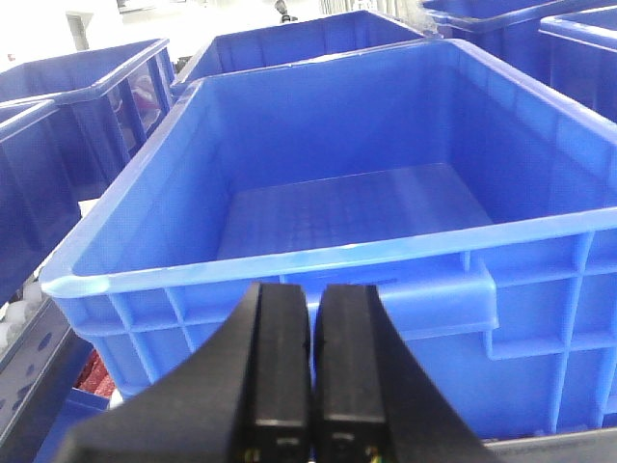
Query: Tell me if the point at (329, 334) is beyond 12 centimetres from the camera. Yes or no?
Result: No.
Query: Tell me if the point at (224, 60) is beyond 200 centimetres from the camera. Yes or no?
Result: No.
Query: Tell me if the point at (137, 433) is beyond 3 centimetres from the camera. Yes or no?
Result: Yes.
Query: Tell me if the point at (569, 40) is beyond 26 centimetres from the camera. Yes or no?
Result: Yes.
